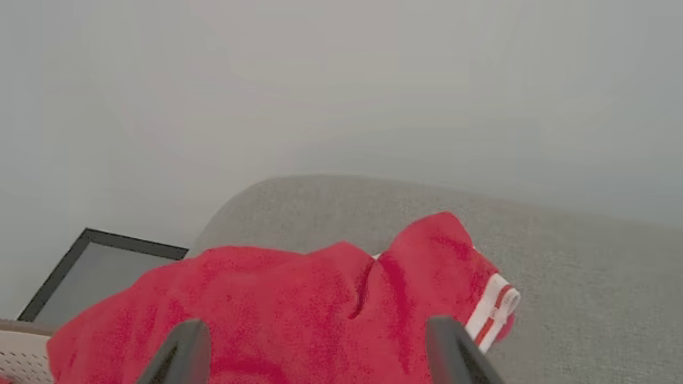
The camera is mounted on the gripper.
How far does the point at (516, 6) lie from the point of view of this shot in centimetres?
46.3
What's the depth to the point at (39, 18) in centimetres?
63.9
Tell me the distance from the camera to the point at (213, 41). Use centimetres.
58.5
How far is the point at (8, 36) from me, looking through this camera in centimetres?
63.1
Is the point at (616, 120) less than 37 centimeters out from the lens? (yes/no)
no
Along the viewing direction, how far away is the point at (322, 81) in centimetres?
57.3
Under 20 centimeters from the camera, the point at (234, 293)? (yes/no)
no
